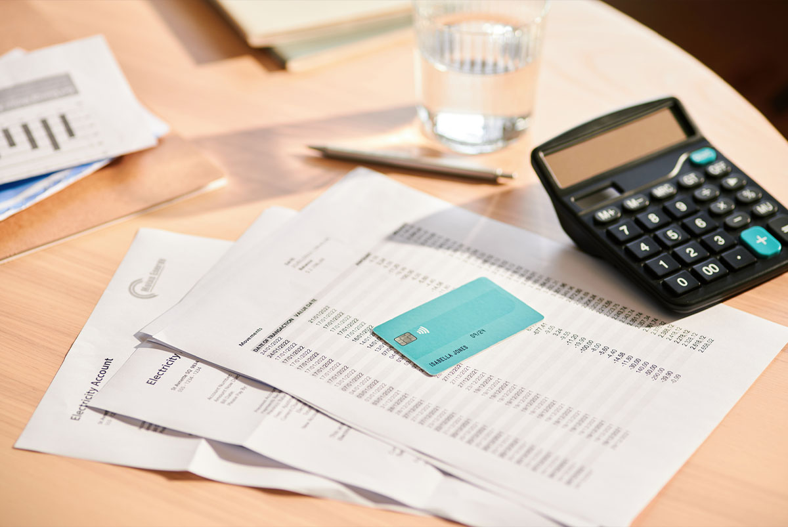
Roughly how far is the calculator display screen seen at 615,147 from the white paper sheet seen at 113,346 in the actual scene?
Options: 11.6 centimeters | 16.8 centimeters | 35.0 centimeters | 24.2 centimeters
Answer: 35.0 centimeters
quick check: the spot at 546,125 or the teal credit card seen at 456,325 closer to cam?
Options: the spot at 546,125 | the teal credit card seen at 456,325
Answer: the teal credit card seen at 456,325
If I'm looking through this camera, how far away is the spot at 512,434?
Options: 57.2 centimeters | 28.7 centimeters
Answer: 57.2 centimeters
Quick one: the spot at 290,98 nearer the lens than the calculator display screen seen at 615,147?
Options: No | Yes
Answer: No
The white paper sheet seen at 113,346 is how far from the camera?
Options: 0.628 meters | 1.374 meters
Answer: 0.628 meters
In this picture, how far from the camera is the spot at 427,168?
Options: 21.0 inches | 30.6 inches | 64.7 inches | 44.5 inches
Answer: 30.6 inches
